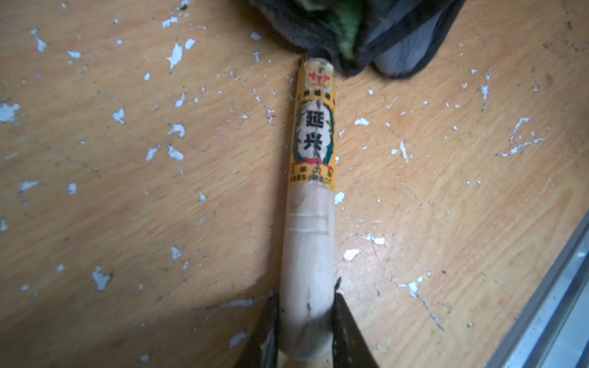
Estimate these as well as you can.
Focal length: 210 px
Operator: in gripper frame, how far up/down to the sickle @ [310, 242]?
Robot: 3 centimetres up.
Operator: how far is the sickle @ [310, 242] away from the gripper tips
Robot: About 3 centimetres.
